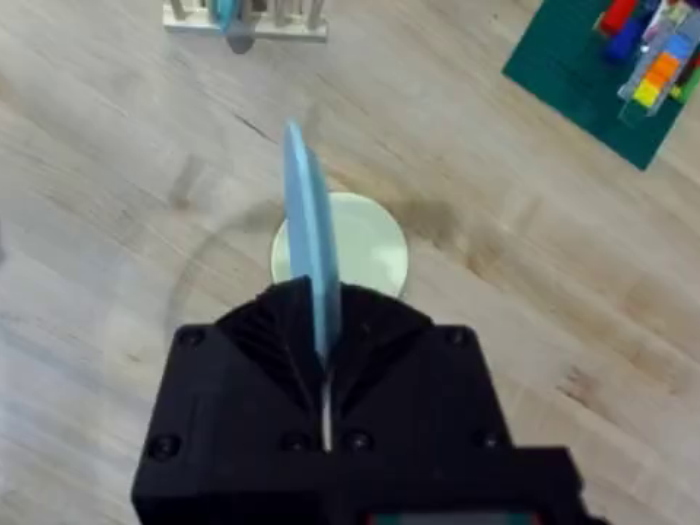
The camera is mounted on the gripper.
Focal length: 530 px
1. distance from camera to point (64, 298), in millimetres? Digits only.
410
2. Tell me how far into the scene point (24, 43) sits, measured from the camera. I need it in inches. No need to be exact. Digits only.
15
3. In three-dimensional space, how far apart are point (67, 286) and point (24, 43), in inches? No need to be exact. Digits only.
7
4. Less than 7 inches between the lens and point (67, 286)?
no
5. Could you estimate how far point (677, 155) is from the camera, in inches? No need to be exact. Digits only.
20
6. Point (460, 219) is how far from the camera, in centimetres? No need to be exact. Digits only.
47
